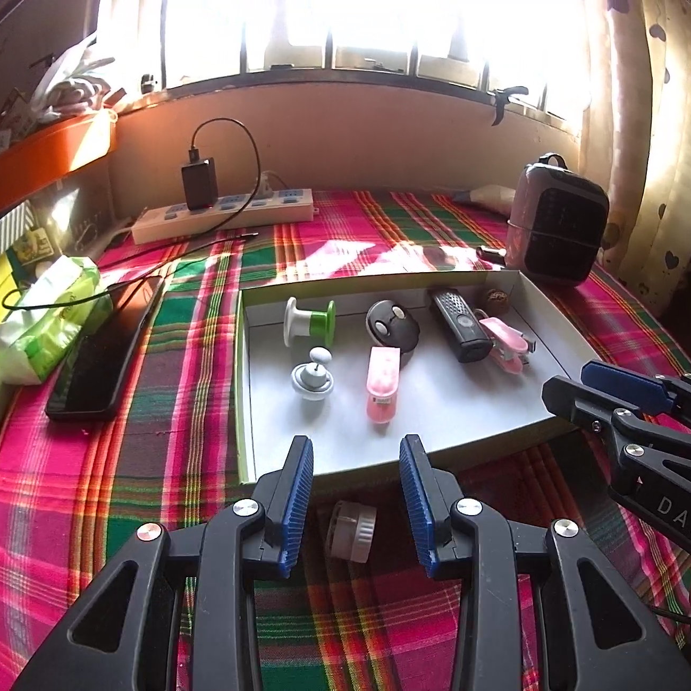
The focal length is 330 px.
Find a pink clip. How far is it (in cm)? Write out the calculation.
Pixel: (383, 370)
Opposite edges: (380, 423), (384, 347)
Size in the image = sqrt((384 - 380)**2 + (423 - 347)**2) = 76 px
Physical size ~ 4.6 cm
Distance from the camera = focal length * physical size / size in the image = 330 * 4.6 / 76 = 20.0 cm
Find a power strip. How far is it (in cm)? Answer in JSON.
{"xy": [289, 204], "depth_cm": 37.6}
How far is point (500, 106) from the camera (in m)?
0.415
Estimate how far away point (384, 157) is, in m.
0.484
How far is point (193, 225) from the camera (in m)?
0.362
